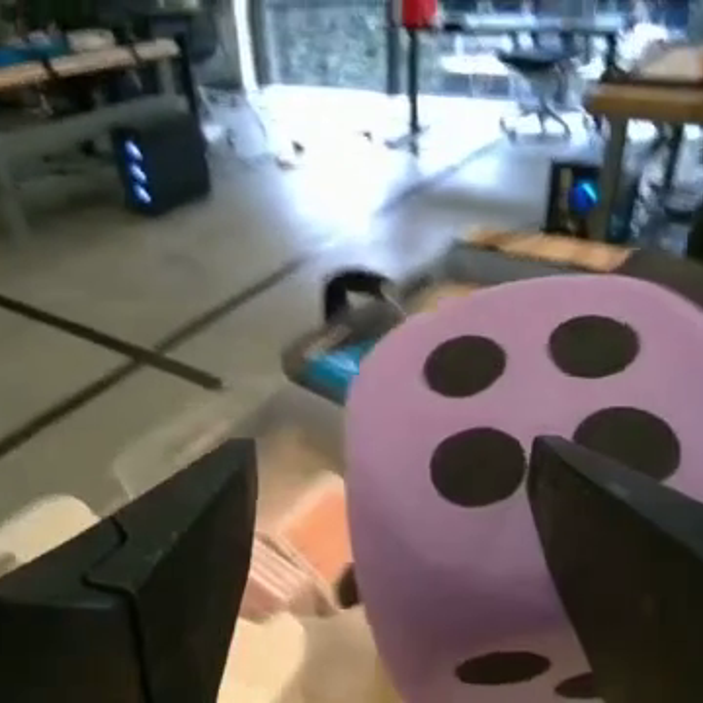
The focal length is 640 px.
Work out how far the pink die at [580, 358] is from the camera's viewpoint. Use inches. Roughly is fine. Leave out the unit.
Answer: 5
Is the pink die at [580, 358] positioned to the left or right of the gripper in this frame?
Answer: right
